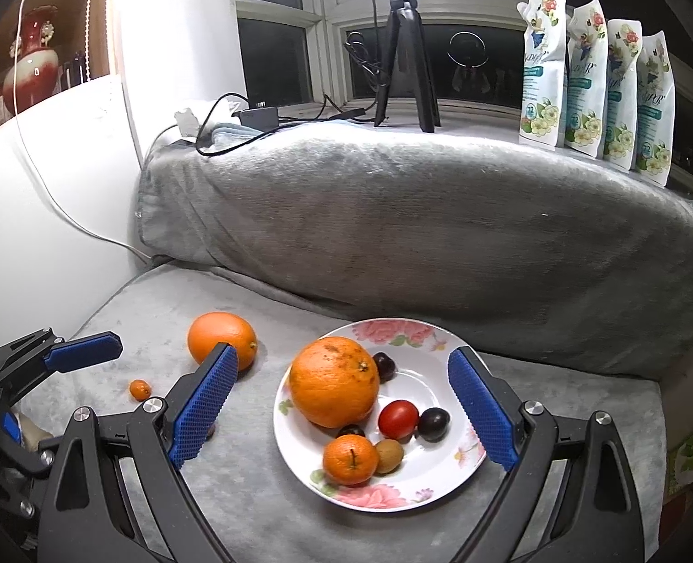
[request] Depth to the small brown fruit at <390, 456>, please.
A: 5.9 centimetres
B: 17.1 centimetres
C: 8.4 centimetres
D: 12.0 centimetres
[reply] B
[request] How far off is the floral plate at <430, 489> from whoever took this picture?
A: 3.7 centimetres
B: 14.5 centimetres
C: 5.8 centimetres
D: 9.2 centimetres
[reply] B
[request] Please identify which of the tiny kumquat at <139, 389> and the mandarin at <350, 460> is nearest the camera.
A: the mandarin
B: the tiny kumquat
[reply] A
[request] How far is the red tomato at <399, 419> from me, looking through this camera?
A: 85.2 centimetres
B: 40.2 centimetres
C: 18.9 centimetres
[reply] C
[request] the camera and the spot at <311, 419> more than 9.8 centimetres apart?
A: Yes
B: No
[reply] A
